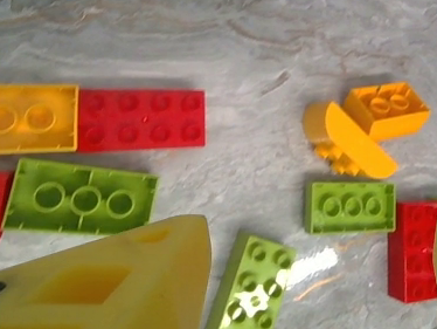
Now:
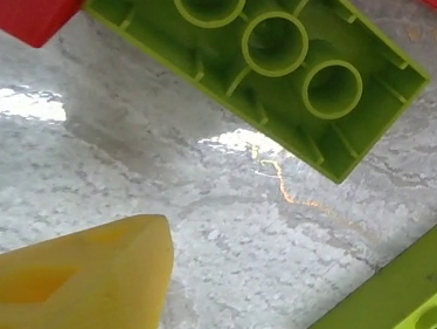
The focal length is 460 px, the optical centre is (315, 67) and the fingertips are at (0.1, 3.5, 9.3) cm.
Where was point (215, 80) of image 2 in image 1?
[71, 226]
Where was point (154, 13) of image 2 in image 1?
[31, 217]
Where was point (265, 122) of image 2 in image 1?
[98, 231]
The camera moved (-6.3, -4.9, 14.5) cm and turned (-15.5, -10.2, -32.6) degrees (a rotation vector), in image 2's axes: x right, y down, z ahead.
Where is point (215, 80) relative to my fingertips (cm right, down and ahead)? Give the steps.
Same point in image 1: (71, 226)
Lens distortion: small
Corrected for the turn = (71, 226) rotated by (15.5, 10.2, 32.6) degrees = (159, -23)
Parallax in y = -23 − 80 = -103 px
Pixels from centre = -23 − 67 = -90 px
Depth = (focal length × move down − pixels from centre × move ahead) ÷ parallax = (460 × (-4.9) − (-90) × 14.5) ÷ (-103) = (-2254 − (-1305)) ÷ (-103) = -949 ÷ (-103) = 9.2 cm
Right of the camera = (x − centre x) × depth ÷ focal length = (215 − 315) × 9.2 ÷ 460 = -2.0 cm
Down from the camera = (y − centre y) × depth ÷ focal length = (80 − 67) × 9.2 ÷ 460 = 0.3 cm
From the fingertips = (right, down, depth) − fingertips = (-2.0, 0.3, 9.2) − (0.1, 3.5, 9.3) = (-2.1, -3.2, -0.1) cm
Would closing now pinch that exact spot? no
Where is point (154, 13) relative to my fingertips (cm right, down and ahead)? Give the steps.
Same point in image 1: (31, 217)
Lens distortion: small
Corrected for the turn = (31, 217) rotated by (15.5, 10.2, 32.6) degrees = (133, -50)
Parallax in y = -50 − 13 = -63 px
Pixels from centre = -50 − 67 = -117 px
Depth = (focal length × move down − pixels from centre × move ahead) ÷ parallax = (460 × (-4.9) − (-117) × 14.5) ÷ (-63) = (-2254 − (-1696.5)) ÷ (-63) = -557.5 ÷ (-63) = 8.8 cm
Right of the camera = (x − centre x) × depth ÷ focal length = (154 − 315) × 8.8 ÷ 460 = -3.1 cm
Down from the camera = (y − centre y) × depth ÷ focal length = (13 − 67) × 8.8 ÷ 460 = -1.0 cm
From the fingertips = (right, down, depth) − fingertips = (-3.1, -1.0, 8.8) − (0.1, 3.5, 9.3) = (-3.2, -4.5, -0.5) cm
Would closing now pinch that exact spot? no
